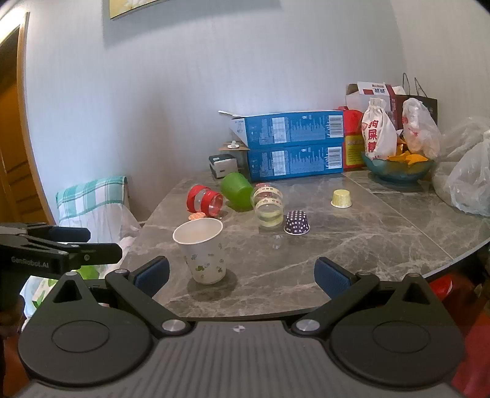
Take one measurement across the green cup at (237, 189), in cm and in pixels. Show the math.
Real span ≈ 9.0 cm
Endpoints: (237, 172), (237, 208)
Span in pixels = 208 − 172 = 36 px
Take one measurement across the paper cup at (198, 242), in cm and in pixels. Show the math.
Real span ≈ 9.3 cm
Endpoints: (197, 219), (202, 283)
Span in pixels = √((202 − 197)² + (283 − 219)²) = 64 px
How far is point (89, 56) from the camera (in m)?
0.707
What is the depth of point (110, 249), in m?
0.166
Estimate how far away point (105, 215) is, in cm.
84.4
